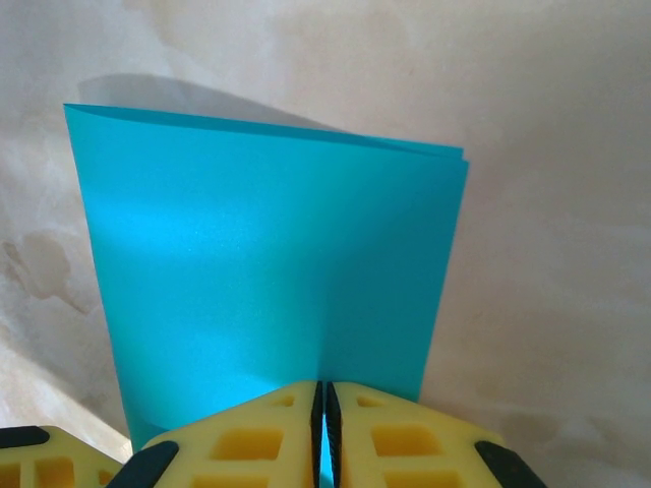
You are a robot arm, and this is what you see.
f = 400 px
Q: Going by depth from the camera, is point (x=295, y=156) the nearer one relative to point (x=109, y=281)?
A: Yes.
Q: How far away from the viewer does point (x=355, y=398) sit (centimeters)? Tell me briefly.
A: Estimated at 7.9 cm.
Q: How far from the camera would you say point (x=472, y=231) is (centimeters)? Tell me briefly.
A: Somewhere near 6.6 cm.
